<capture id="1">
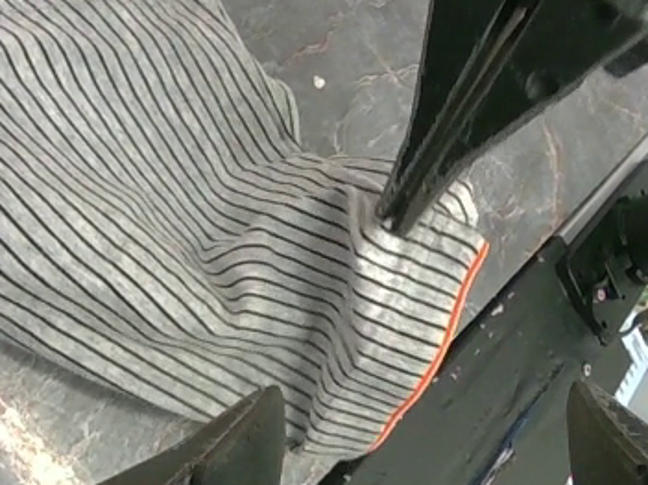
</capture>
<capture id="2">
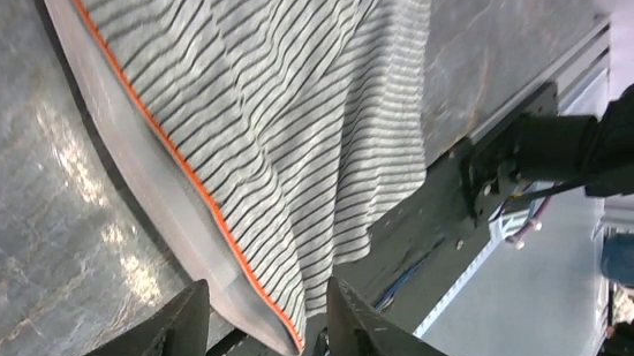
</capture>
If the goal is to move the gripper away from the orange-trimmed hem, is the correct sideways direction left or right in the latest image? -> right
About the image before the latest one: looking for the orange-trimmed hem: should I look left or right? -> right
